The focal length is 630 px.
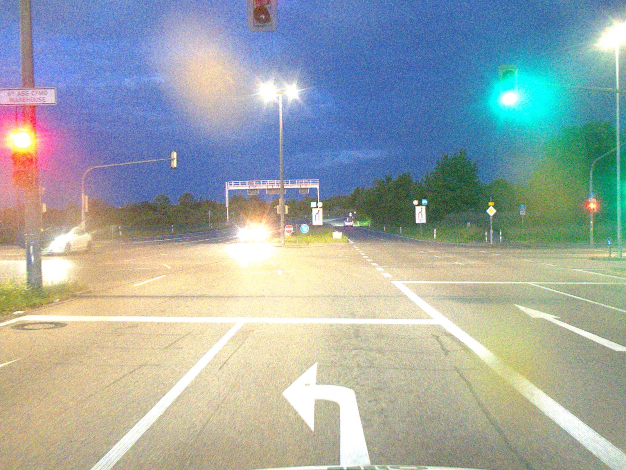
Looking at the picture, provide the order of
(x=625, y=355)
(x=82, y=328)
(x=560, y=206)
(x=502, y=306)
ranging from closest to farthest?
1. (x=625, y=355)
2. (x=82, y=328)
3. (x=502, y=306)
4. (x=560, y=206)

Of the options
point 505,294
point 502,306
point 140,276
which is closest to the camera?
point 502,306

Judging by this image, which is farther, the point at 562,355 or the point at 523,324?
the point at 523,324

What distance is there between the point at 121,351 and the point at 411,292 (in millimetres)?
8328

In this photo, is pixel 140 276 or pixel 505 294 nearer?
pixel 505 294

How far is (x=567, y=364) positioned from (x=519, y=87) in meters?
15.4

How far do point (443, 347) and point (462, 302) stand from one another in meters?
4.96

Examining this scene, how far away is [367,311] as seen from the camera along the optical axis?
38.3ft

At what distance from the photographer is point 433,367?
23.3ft

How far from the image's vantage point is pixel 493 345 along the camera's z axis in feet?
27.1

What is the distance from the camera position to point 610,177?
59189 mm

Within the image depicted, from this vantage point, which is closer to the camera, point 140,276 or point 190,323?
point 190,323

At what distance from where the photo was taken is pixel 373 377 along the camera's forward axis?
6.63 meters

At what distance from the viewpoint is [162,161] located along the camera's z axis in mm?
48289

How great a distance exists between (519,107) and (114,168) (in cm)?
3472

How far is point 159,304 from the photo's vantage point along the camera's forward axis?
12.8m

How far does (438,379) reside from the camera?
657cm

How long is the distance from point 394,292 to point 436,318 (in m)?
4.27

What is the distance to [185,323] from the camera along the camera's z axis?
406 inches

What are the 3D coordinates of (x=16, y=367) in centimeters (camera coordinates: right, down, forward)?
(-325, 139, 709)

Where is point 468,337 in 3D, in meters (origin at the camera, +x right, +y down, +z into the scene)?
(2.22, 1.40, 8.93)

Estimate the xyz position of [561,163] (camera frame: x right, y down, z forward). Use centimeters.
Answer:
(2394, -658, 5987)

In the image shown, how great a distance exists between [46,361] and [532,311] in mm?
8291
